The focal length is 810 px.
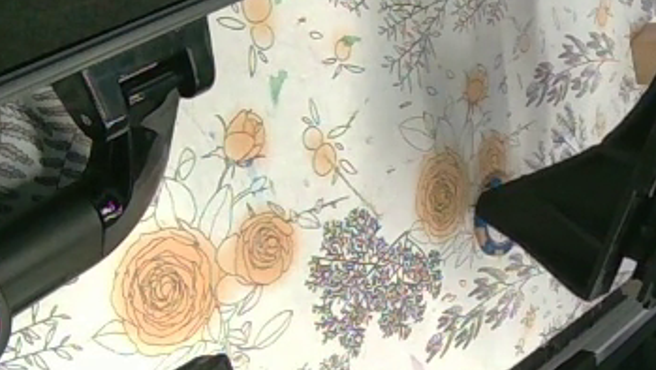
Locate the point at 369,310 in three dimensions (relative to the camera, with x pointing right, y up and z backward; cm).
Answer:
(1.8, -5.3, -33.6)

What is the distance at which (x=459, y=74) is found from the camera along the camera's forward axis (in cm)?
37.0

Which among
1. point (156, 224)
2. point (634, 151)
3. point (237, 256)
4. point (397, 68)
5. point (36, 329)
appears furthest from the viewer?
point (397, 68)

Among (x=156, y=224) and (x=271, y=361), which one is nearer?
(x=156, y=224)

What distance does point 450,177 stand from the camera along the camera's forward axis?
1.215ft

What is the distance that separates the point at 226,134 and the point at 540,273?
227 millimetres

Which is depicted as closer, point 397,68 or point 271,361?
point 271,361

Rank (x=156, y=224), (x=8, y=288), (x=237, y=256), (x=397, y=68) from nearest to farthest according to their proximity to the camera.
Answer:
(x=8, y=288), (x=156, y=224), (x=237, y=256), (x=397, y=68)

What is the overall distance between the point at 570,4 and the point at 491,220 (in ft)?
0.472

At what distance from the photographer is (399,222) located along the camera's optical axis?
0.346m

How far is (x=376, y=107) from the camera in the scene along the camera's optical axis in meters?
0.331

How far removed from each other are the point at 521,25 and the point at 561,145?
77 mm

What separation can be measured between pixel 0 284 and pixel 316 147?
13.3 cm

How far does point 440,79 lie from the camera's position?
1.179ft

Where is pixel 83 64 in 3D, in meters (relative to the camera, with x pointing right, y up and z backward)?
(-0.050, 0.025, -0.183)

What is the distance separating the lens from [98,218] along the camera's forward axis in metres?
0.221

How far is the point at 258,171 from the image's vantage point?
0.289 meters

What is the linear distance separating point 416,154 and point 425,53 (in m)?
0.043

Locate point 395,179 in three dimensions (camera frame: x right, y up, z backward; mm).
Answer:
(29, 2, -343)

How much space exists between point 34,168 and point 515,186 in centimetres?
20.7

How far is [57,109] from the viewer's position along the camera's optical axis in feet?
0.775

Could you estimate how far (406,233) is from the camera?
35.0 centimetres
